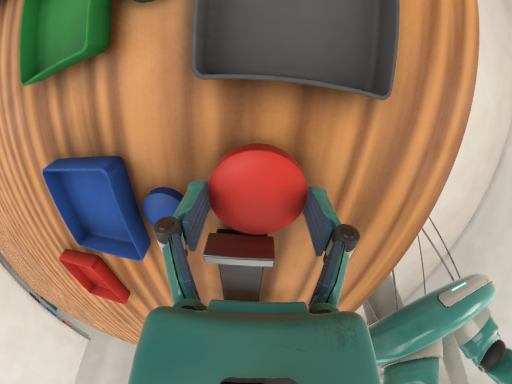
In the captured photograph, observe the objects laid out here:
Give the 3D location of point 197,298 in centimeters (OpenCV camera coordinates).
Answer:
(-2.5, 4.6, 7.5)

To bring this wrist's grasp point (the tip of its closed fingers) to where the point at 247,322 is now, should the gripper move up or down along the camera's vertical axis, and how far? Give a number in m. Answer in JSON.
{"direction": "down", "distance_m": 0.027}

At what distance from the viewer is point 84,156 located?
0.475 feet

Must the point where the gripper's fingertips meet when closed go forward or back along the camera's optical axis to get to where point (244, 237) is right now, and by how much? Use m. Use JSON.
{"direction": "forward", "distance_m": 0.023}

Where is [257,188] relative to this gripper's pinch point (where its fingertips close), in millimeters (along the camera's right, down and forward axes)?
(0, -11, -9)

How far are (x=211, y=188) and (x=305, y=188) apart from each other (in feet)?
0.211

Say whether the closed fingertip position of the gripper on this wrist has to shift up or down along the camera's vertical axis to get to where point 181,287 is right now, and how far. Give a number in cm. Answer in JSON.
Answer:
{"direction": "down", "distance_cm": 3.0}

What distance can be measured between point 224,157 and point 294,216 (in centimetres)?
6.5

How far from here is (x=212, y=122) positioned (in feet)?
0.435

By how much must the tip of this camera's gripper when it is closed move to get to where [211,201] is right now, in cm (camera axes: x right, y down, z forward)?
(-3.3, -0.2, 0.4)

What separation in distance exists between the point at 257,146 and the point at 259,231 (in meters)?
0.065

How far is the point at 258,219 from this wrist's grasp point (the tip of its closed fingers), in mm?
12

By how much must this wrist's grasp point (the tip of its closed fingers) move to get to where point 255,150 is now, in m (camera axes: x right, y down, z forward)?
(-0.001, -0.035, -0.014)

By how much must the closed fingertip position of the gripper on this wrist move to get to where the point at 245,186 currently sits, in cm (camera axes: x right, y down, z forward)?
(-0.8, -1.3, -0.9)

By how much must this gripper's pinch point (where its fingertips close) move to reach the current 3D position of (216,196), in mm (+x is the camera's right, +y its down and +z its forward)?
(-28, -6, -1)

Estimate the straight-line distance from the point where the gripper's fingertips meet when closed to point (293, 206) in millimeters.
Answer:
25

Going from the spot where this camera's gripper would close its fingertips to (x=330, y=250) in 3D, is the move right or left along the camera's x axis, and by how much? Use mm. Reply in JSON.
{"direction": "right", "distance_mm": 38}

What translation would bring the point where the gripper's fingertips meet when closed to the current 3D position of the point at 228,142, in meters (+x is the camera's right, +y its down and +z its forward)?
(-0.021, -0.045, 0.005)

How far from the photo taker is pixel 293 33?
9.5 cm

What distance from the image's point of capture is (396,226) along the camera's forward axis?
18.5cm
